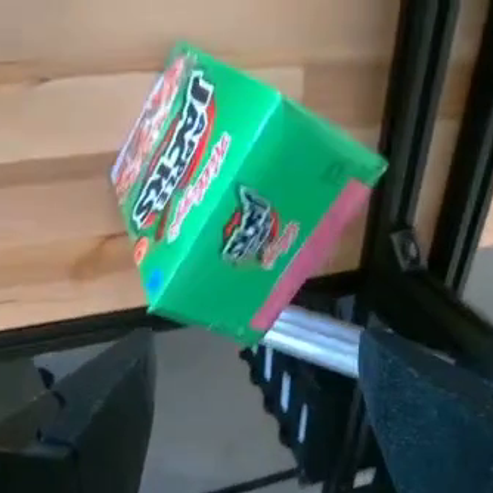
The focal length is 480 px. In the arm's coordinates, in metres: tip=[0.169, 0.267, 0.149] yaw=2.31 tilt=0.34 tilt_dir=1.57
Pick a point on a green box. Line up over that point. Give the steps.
Green box: at (241, 207)
Spot straight below the gripper: (219, 251)
Offset right in the image ≈ 0.007 m
Offset up in the image ≈ 0.012 m
Image right, in the arm's axes = (cos(yaw), sin(yaw)) = (cos(2.31), sin(2.31)) = (-0.674, 0.739)
Image up, in the arm's axes = (-sin(yaw), cos(yaw)) = (-0.739, -0.674)
Move = offset right · image right + offset up · image up = 0.007 · (-0.674, 0.739) + 0.012 · (-0.739, -0.674) = (-0.014, -0.003) m
Target = tip + move = (0.169, 0.267) + (-0.014, -0.003) = (0.155, 0.264) m
Length of the move = √((-0.014)² + (-0.003)²) = 0.014 m
Already lined up (within 0.02 m)? 0.014 < 0.02, so yes
